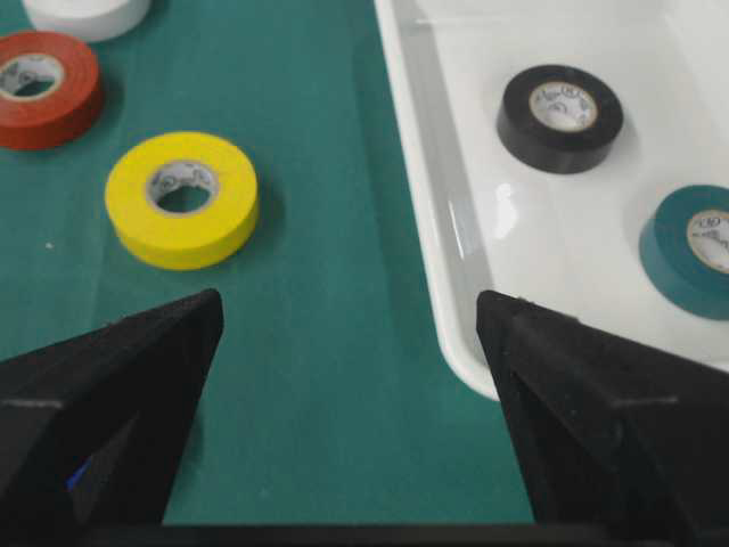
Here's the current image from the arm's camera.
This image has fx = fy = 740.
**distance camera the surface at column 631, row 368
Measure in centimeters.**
~10.0 cm

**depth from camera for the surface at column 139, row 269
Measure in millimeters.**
~361 mm

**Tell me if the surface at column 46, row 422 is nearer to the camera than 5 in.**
yes

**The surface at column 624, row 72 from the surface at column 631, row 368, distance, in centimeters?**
~40.1 cm

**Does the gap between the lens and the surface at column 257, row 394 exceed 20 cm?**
yes

